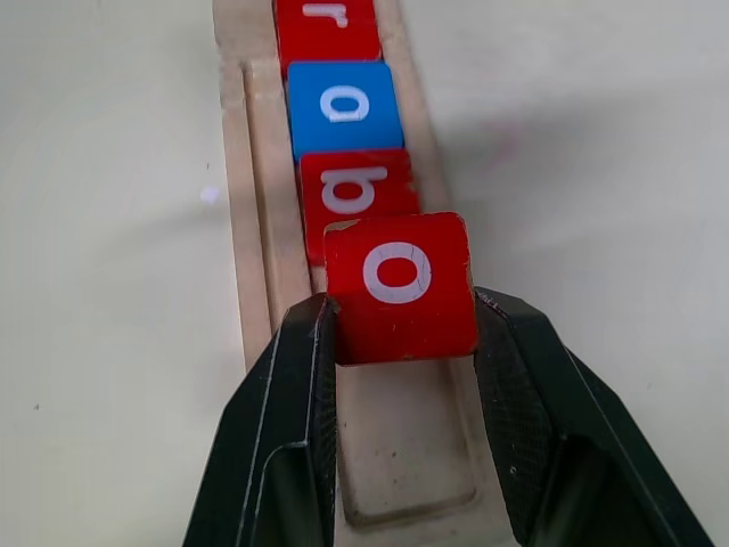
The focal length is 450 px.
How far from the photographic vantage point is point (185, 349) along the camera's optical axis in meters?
0.12

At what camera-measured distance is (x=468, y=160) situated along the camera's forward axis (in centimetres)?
14.5

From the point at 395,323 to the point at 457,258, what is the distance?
19 millimetres

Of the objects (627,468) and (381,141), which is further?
(381,141)

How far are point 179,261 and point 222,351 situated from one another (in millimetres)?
29

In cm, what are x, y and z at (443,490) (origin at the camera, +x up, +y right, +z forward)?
(-5.5, 2.1, 11.3)

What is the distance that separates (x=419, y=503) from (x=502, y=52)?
14.9cm

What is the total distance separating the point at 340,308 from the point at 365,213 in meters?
0.04

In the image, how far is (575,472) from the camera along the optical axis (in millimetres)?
60

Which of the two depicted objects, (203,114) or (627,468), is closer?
(627,468)

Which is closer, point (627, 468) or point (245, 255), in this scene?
point (627, 468)

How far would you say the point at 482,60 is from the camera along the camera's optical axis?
0.16 metres

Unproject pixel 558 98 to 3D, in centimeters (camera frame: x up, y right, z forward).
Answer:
(6.1, 7.0, 15.7)

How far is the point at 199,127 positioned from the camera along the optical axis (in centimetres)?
14.1

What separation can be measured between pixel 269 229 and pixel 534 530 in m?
0.10

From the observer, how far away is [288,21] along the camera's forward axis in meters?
0.14

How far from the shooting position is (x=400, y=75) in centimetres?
15.1

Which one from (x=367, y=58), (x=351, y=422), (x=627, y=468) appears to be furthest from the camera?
(x=367, y=58)

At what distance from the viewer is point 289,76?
0.14 meters

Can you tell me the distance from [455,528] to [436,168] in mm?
102

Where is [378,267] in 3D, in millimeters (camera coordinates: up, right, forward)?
(1, 4, 94)

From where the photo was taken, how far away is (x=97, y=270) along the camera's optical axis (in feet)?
0.41

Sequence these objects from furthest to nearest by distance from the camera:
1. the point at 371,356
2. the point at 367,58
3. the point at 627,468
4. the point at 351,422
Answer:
the point at 367,58 > the point at 351,422 > the point at 371,356 > the point at 627,468
